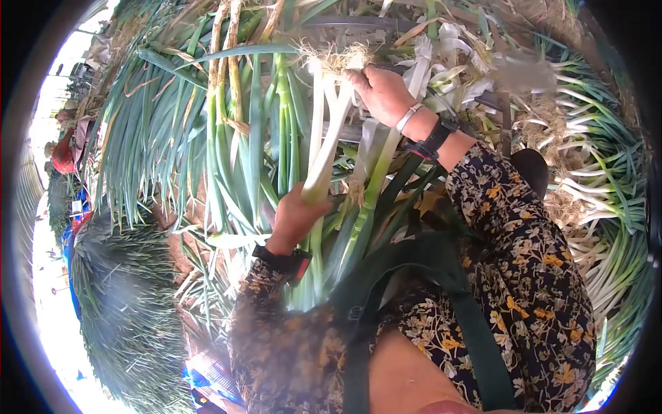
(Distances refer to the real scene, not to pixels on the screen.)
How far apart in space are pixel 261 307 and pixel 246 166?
1.082ft

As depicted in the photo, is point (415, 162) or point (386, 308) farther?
point (415, 162)

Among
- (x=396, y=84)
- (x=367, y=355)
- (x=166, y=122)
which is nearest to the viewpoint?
(x=367, y=355)

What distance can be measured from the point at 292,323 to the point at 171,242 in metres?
1.20

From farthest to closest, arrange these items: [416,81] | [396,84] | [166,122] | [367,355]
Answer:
[166,122] > [416,81] > [396,84] > [367,355]

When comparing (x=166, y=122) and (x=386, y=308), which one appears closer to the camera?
(x=386, y=308)

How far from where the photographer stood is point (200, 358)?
90.0 cm

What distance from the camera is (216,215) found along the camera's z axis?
558mm

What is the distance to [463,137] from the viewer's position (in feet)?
0.75

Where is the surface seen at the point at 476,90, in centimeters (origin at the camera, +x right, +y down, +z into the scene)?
(30.9, -27.5, 34.5)

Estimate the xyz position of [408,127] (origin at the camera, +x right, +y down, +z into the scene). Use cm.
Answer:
(9.2, -11.2, 25.3)

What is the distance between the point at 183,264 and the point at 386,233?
3.963 feet

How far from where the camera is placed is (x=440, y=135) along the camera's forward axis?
0.24m

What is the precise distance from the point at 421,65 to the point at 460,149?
11.69 inches

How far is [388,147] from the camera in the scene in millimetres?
401

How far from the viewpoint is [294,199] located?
1.207 feet

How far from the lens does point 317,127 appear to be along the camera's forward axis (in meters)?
0.38

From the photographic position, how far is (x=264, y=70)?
18.69 inches

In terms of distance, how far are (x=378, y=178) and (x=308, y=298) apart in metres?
0.29

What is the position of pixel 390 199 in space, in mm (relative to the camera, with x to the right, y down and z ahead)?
(113, -29, 456)

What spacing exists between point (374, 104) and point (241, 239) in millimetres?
536

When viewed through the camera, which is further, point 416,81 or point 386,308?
point 416,81

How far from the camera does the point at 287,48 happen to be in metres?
0.39
